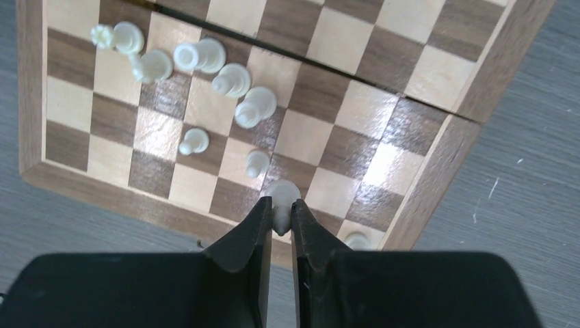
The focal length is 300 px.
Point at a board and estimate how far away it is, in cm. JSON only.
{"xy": [369, 148], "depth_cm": 18.6}
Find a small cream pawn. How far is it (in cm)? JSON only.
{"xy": [194, 145], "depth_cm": 18.0}
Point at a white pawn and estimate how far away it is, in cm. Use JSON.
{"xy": [200, 56], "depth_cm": 14.2}
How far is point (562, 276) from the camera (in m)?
0.23
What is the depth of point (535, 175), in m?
0.21
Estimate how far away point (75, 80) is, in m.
0.19
